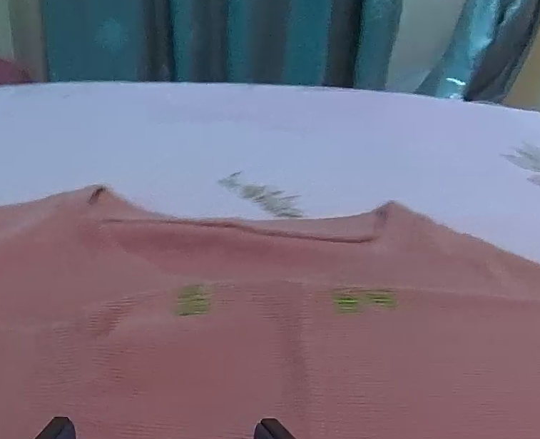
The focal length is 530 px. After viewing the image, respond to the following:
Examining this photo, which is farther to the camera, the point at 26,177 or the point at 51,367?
the point at 26,177

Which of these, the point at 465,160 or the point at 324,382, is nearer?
the point at 324,382

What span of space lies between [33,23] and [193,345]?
125.7cm

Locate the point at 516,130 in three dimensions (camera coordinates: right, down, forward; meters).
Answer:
(0.214, -0.081, 0.421)

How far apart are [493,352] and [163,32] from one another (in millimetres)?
1129

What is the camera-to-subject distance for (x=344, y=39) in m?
1.154

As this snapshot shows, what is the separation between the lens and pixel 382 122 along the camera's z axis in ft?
1.326

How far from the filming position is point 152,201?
296mm

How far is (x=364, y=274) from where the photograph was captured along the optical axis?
0.823 ft

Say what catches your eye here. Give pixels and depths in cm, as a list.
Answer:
- white floral sheet (238, 137): 36.9 cm
- pink knit sweater (167, 351): 19.9 cm

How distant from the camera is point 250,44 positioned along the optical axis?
1.190 meters

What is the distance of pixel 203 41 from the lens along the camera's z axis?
1186mm

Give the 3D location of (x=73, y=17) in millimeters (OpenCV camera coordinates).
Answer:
(-433, -488, 1120)

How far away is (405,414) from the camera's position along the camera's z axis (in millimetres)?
187

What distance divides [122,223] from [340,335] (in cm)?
12.4

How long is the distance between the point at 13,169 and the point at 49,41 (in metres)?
0.998

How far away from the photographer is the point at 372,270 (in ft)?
0.829

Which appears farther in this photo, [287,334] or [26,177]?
[26,177]
